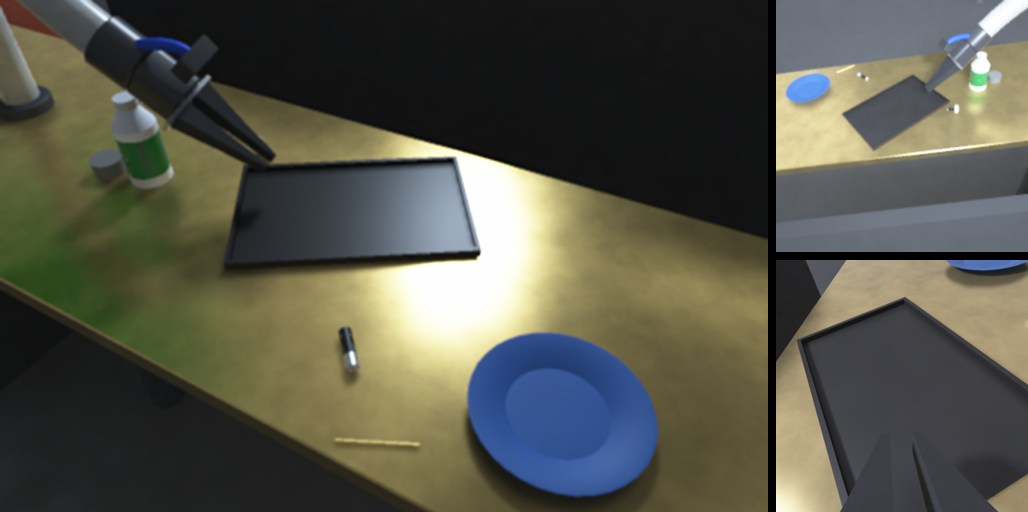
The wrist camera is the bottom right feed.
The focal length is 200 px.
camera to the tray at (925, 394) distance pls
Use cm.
~22.4 cm
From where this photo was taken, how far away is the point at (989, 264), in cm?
~42.0 cm
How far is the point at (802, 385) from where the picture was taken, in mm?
~259 mm
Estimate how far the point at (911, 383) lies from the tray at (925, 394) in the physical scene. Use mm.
~23 mm
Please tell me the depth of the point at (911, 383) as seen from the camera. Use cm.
~23.7 cm
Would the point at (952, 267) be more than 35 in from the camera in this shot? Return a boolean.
false
